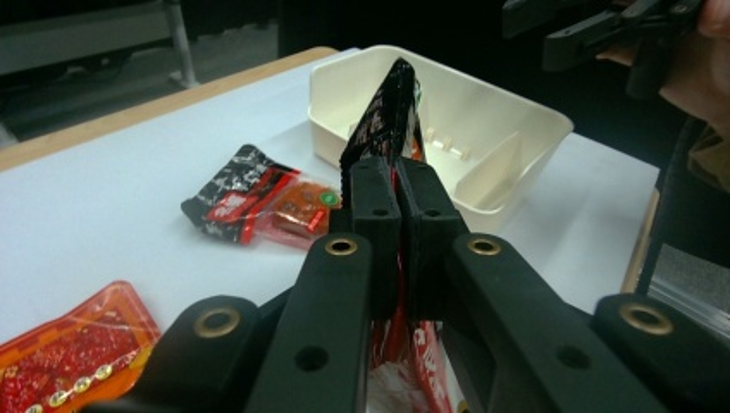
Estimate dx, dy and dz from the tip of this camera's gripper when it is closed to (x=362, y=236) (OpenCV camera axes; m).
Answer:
(-0.005, 0.011, -0.026)

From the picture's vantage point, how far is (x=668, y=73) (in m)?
0.282

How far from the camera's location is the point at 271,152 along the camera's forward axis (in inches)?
16.53

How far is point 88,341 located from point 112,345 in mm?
16

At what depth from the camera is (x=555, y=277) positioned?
324 mm

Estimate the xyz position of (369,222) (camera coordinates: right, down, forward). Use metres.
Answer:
(0.001, 0.003, 0.081)

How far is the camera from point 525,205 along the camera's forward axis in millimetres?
395

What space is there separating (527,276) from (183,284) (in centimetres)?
27.8

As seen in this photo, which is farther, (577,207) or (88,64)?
(88,64)

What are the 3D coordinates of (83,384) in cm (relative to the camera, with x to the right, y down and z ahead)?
(-16.5, 10.4, 21.7)

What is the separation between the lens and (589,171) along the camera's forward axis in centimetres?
45.5

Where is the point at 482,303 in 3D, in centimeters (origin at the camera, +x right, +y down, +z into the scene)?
(2.0, 1.6, 6.3)

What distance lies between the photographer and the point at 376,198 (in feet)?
0.295

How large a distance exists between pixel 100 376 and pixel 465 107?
0.392 m

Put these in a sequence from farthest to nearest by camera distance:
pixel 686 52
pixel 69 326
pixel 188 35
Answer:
pixel 188 35
pixel 686 52
pixel 69 326

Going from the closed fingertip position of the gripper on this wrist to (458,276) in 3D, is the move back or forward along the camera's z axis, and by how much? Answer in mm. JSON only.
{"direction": "back", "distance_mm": 35}

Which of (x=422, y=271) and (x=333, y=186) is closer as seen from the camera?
(x=422, y=271)

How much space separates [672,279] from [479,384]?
64.95 inches

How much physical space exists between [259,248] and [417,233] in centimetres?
25.8

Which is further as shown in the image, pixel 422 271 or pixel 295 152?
pixel 295 152

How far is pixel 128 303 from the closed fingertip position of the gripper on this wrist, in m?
0.231

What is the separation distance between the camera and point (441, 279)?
0.085 meters

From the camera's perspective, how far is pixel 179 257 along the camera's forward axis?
30.2 cm

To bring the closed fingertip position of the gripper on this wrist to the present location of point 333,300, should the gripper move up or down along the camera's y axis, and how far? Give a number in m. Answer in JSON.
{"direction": "down", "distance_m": 0.020}

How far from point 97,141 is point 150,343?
27.6 centimetres

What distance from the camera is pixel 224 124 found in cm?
45.3

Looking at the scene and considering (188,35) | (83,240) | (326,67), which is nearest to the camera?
(83,240)
